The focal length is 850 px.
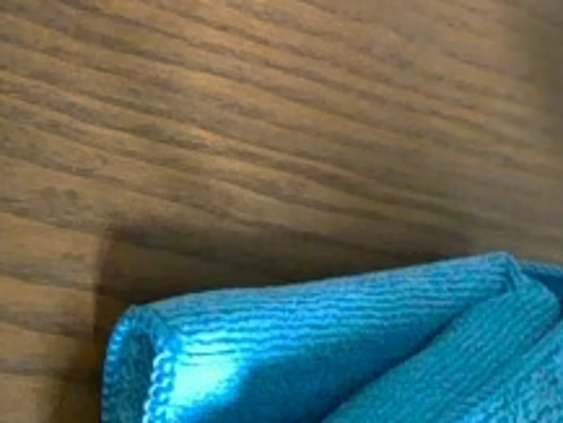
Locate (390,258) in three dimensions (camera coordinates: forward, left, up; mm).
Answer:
(241, -28, -13)

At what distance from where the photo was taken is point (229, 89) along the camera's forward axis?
199mm

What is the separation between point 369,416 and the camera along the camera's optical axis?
0.18 m

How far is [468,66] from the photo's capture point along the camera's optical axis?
0.836 feet

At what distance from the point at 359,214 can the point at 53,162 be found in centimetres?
9.1

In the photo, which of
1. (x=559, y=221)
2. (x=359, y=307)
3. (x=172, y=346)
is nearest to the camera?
(x=172, y=346)

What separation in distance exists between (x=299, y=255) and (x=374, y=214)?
0.091 ft

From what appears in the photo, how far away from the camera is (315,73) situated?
0.22 metres

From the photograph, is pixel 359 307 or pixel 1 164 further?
pixel 359 307

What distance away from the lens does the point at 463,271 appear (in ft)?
0.73

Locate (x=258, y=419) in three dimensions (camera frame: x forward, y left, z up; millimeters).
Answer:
(180, 6, -43)

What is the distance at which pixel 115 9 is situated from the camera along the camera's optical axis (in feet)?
0.58

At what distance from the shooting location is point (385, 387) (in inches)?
7.46

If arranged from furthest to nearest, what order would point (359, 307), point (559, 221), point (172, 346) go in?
1. point (559, 221)
2. point (359, 307)
3. point (172, 346)

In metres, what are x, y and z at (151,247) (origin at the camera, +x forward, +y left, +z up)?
(0.188, 0.029, -0.008)

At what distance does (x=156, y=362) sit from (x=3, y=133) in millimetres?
54

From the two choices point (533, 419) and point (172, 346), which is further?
point (533, 419)

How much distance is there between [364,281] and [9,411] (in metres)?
0.09

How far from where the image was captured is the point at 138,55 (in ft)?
0.59

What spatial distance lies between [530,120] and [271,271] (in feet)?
0.35

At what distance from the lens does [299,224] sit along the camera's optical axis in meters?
0.22

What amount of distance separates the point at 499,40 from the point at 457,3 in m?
0.02

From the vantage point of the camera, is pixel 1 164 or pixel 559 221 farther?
pixel 559 221
